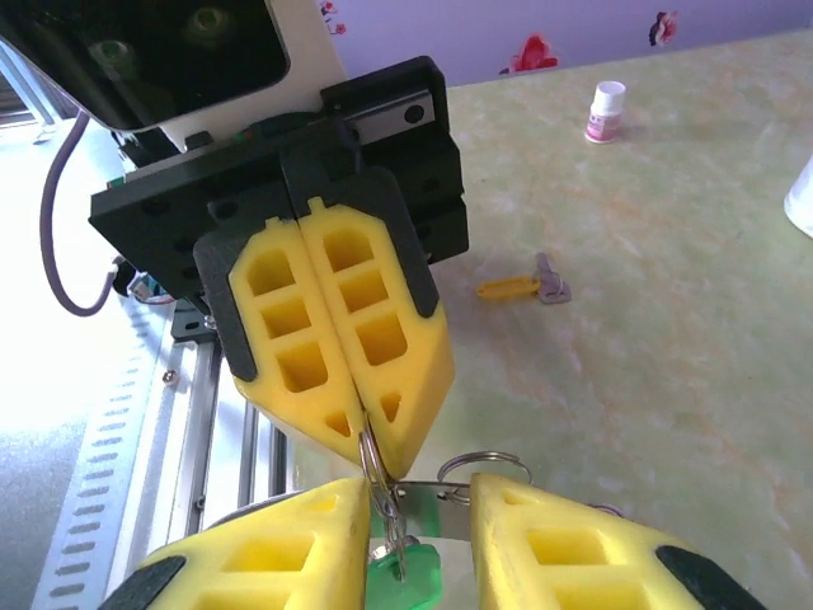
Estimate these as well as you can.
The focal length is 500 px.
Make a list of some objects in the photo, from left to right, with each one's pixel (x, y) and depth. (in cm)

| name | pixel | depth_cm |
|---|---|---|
| yellow key | [518, 285] | 37.3 |
| white bottle | [604, 121] | 46.7 |

